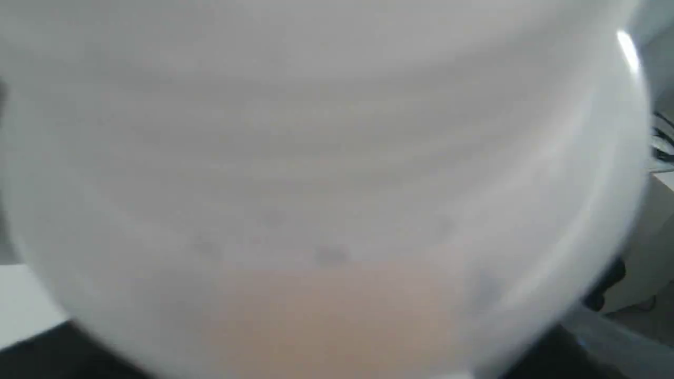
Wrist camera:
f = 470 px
Input: How far away does the point at [15, 321] sit from the point where this was shot? Use a full sentence.
Output: The z-distance from the camera to the point at [15, 321] is 0.34 m.
